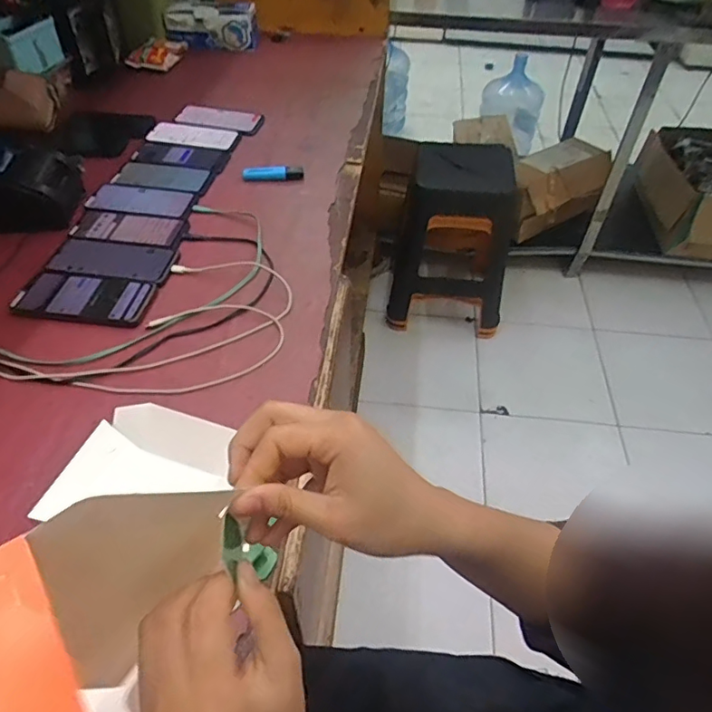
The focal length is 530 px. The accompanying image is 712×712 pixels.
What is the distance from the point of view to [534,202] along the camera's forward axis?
1939 millimetres

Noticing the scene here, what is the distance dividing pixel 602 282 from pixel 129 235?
6.233ft

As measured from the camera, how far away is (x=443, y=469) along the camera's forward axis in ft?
5.170

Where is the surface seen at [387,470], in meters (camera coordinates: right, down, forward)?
(0.016, 0.060, 0.279)

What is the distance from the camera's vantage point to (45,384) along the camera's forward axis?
612 millimetres

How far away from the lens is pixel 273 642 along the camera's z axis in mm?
256

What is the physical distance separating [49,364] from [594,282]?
6.690ft

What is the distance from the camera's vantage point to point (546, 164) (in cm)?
202.9

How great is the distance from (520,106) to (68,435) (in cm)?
265.5

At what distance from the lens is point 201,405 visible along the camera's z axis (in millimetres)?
593

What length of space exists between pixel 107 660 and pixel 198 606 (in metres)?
0.137

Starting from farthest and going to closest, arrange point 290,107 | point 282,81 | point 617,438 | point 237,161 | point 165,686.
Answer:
1. point 617,438
2. point 282,81
3. point 290,107
4. point 237,161
5. point 165,686

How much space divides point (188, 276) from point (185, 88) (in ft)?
2.258

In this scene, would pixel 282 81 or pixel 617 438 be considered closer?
pixel 282 81

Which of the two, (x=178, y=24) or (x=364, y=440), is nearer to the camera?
(x=364, y=440)

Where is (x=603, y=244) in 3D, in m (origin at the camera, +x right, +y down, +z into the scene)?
(0.975, -0.440, 2.097)

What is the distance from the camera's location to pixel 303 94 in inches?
48.55

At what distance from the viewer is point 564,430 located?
163.4 centimetres

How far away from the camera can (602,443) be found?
163.9 centimetres

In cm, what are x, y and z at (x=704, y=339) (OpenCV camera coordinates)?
(130.4, -6.3, 199.5)

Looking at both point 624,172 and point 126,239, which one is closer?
point 126,239

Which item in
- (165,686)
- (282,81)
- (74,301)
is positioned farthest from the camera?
(282,81)

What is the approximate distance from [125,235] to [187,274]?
5.43 inches
